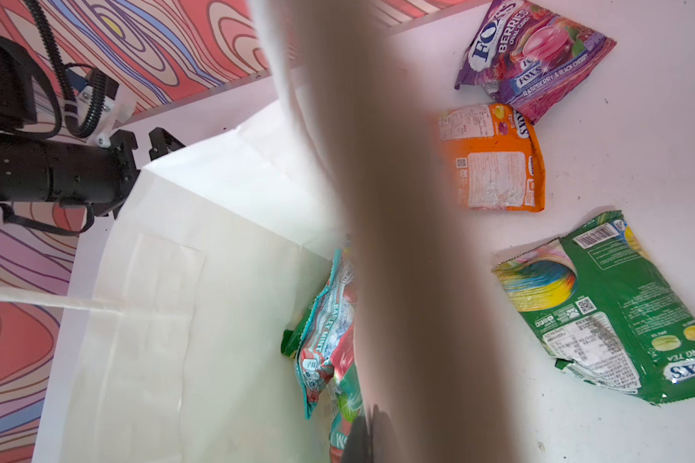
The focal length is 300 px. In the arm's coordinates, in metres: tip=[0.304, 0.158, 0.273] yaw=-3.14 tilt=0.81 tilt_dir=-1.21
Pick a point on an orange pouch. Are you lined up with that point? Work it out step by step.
Orange pouch: at (494, 159)
Spot straight below the gripper: (443, 373)
Error right in the image ≈ 0.073 m
Error up in the image ≈ 0.212 m
Image right, in the arm's axes = (cos(yaw), sin(yaw)) = (cos(-3.14), sin(-3.14)) = (-1.000, -0.002)
Image up, in the arm's axes = (-sin(yaw), cos(yaw)) = (0.002, -1.000)
Move = error right · image right + error up · image up = 0.073 · (-1.000, -0.002) + 0.212 · (0.002, -1.000) = (-0.073, -0.212) m
New position = tip + move = (0.304, 0.158) + (-0.073, -0.212) = (0.231, -0.054) m
Distance to move = √((-0.073)² + (-0.212)²) = 0.224 m
Lined up (within 0.02 m)? 0.224 ≥ 0.02, so no
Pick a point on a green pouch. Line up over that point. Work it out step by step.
Green pouch: at (623, 313)
Spot straight below the gripper: (443, 373)
Error right in the image ≈ 0.161 m
Error up in the image ≈ 0.051 m
Image right, in the arm's axes = (cos(yaw), sin(yaw)) = (cos(-3.14), sin(-3.14)) = (-1.000, -0.002)
Image up, in the arm's axes = (-sin(yaw), cos(yaw)) = (0.002, -1.000)
Move = error right · image right + error up · image up = 0.161 · (-1.000, -0.002) + 0.051 · (0.002, -1.000) = (-0.161, -0.051) m
New position = tip + move = (0.304, 0.158) + (-0.161, -0.051) = (0.143, 0.107) m
Distance to move = √((-0.161)² + (-0.051)²) = 0.169 m
Lined up before moving (within 0.02 m)? 0.169 ≥ 0.02, so no
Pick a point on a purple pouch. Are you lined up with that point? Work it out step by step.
Purple pouch: at (533, 57)
Spot straight below the gripper: (443, 373)
Error right in the image ≈ 0.124 m
Error up in the image ≈ 0.313 m
Image right, in the arm's axes = (cos(yaw), sin(yaw)) = (cos(-3.14), sin(-3.14)) = (-1.000, -0.002)
Image up, in the arm's axes = (-sin(yaw), cos(yaw)) = (0.002, -1.000)
Move = error right · image right + error up · image up = 0.124 · (-1.000, -0.002) + 0.313 · (0.002, -1.000) = (-0.123, -0.313) m
New position = tip + move = (0.304, 0.158) + (-0.123, -0.313) = (0.181, -0.155) m
Distance to move = √((-0.123)² + (-0.313)²) = 0.336 m
Lined up (within 0.02 m)? 0.336 ≥ 0.02, so no
